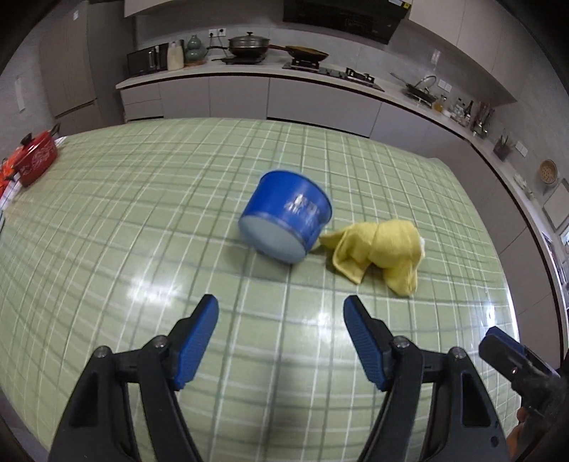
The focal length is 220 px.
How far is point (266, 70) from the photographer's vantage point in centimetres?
109.1

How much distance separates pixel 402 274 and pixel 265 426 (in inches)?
7.47

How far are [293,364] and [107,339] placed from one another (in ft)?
0.590

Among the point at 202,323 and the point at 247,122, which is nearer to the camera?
the point at 202,323

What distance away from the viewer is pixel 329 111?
126.2 cm

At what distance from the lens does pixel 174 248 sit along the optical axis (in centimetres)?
21.6

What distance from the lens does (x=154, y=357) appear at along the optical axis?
6.2 cm

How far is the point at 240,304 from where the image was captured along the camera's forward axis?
0.190 meters

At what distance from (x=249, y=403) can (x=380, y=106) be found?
1.637 m

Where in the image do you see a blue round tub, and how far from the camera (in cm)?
[286, 215], 16.6 cm

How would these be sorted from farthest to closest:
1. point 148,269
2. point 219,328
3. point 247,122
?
point 247,122 → point 148,269 → point 219,328

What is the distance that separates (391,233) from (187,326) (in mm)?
180

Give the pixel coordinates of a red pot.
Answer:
[36, 160]

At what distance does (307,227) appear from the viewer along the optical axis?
0.570ft

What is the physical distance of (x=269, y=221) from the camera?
16.5 cm

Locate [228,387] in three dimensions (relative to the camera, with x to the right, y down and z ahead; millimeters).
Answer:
(-40, 118, 146)

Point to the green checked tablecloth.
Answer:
(142,213)

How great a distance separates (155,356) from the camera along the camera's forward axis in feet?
0.205

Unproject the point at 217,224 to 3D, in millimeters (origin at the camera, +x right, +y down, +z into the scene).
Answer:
(-69, -21, 240)

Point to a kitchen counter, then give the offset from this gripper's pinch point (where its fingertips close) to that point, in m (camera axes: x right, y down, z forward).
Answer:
(248, 71), offset (-0.193, -1.174, 0.982)

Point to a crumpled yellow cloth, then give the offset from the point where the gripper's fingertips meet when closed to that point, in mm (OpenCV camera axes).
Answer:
[378,250], offset (94, -27, 55)

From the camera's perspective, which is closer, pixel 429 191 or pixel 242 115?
pixel 429 191
